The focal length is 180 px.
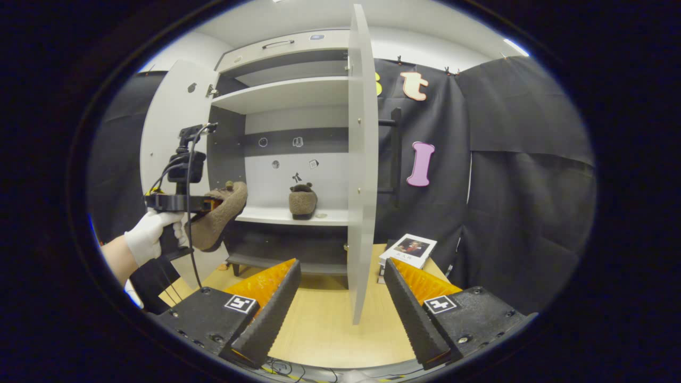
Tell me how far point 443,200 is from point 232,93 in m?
1.220

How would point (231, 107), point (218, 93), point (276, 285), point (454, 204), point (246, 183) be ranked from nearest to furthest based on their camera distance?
1. point (276, 285)
2. point (218, 93)
3. point (231, 107)
4. point (246, 183)
5. point (454, 204)

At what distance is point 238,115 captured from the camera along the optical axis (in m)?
0.558

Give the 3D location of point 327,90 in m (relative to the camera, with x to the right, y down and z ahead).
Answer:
(-0.041, -0.383, 0.447)

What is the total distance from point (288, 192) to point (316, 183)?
0.439 feet

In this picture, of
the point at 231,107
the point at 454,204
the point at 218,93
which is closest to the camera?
the point at 218,93

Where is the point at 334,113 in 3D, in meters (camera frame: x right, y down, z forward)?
(-0.027, -0.394, 0.637)

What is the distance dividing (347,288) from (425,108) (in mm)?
1152

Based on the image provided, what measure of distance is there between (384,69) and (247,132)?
98.2 centimetres

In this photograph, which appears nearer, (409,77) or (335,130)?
(335,130)

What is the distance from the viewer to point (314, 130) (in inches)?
25.97

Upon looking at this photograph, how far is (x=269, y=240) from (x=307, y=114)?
2.070 feet

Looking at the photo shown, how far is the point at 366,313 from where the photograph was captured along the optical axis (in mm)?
408

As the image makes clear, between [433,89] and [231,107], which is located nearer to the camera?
[231,107]

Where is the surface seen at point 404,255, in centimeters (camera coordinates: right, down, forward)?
(27.0, 28.8, 64.2)

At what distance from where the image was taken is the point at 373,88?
157mm

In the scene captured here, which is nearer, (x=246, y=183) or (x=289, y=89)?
(x=289, y=89)

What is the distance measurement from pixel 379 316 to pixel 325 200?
0.558 metres

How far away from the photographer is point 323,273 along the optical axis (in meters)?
0.476

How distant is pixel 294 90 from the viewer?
422mm

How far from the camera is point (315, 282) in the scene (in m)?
0.562

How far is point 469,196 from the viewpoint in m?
0.879

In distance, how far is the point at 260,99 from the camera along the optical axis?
0.460 meters
